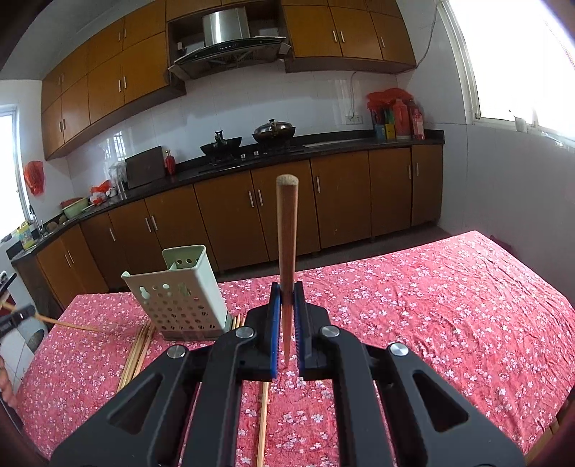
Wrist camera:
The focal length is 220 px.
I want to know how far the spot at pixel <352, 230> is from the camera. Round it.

1.6 meters, roughly.

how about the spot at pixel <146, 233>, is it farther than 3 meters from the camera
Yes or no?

no

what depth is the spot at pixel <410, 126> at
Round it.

Somewhere near 1.5 meters.

